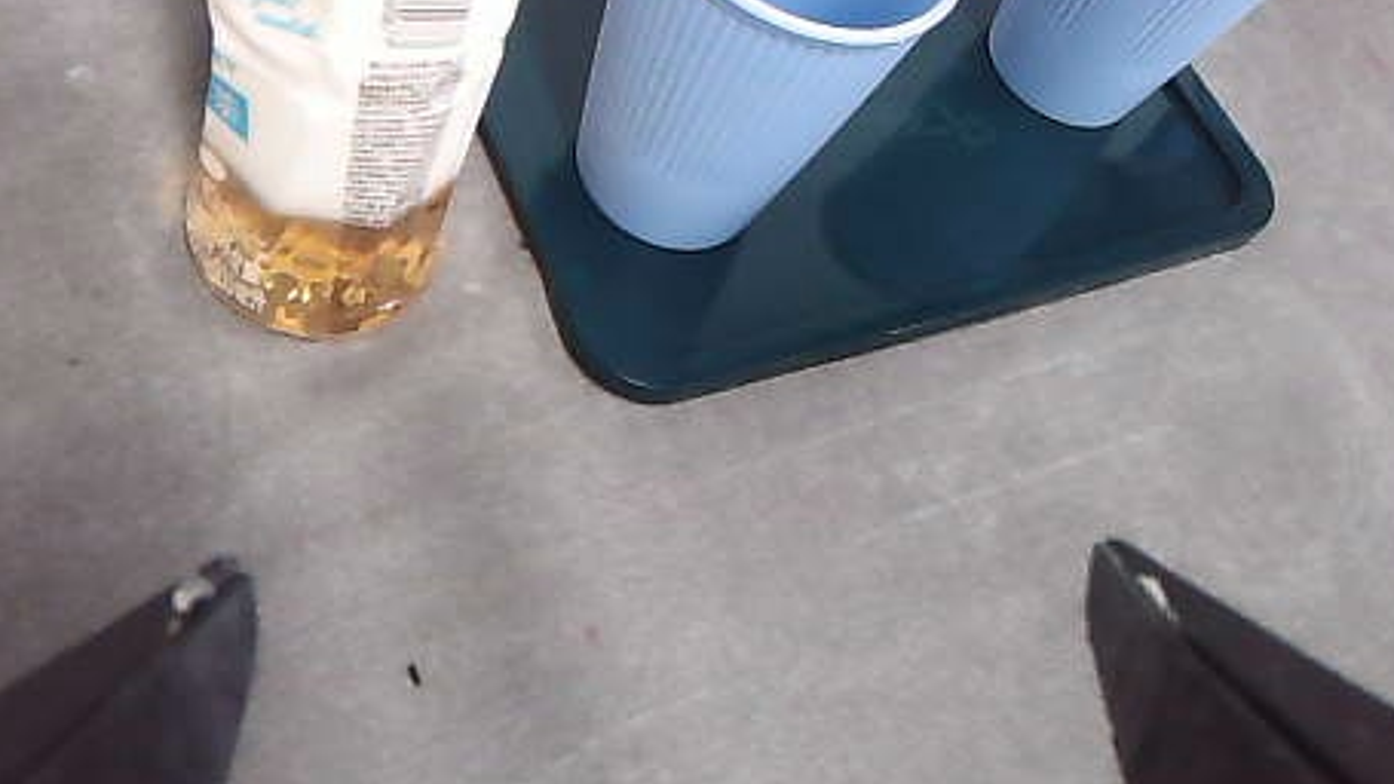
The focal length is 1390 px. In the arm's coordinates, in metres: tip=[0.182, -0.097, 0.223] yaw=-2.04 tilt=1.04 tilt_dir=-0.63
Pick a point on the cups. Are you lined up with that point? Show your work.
Cups: at (758, 7)
Where the gripper would land if lowered straight down: below the image
Error right in the image: about 0.041 m
Error up in the image: about 0.176 m
Image right, in the arm's axes = (cos(yaw), sin(yaw)) = (cos(-2.04), sin(-2.04)) = (-0.452, -0.892)
Image up, in the arm's axes = (-sin(yaw), cos(yaw)) = (0.892, -0.452)
Move = error right * image right + error up * image up = 0.041 * (-0.452, -0.892) + 0.176 * (0.892, -0.452) = (0.138, -0.116) m
Goal = tip + move = (0.182, -0.097) + (0.138, -0.116) = (0.320, -0.213) m
Distance to move = sqrt(0.138^2 + (-0.116)^2) = 0.180 m
Lined up (within 0.02 m)? 0.180 >= 0.02, so no
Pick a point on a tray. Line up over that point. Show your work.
Tray: at (1024, 240)
Where the gripper would land if lowered straight down: below the image
Error right in the image: about 0.165 m
Error up in the image: about 0.221 m
Image right, in the arm's axes = (cos(yaw), sin(yaw)) = (cos(-2.04), sin(-2.04)) = (-0.452, -0.892)
Image up, in the arm's axes = (-sin(yaw), cos(yaw)) = (0.892, -0.452)
Move = error right * image right + error up * image up = 0.165 * (-0.452, -0.892) + 0.221 * (0.892, -0.452) = (0.123, -0.247) m
Goal = tip + move = (0.182, -0.097) + (0.123, -0.247) = (0.305, -0.344) m
Distance to move = sqrt(0.123^2 + (-0.247)^2) = 0.276 m
Lined up before the move (within 0.02 m)? 0.276 >= 0.02, so no
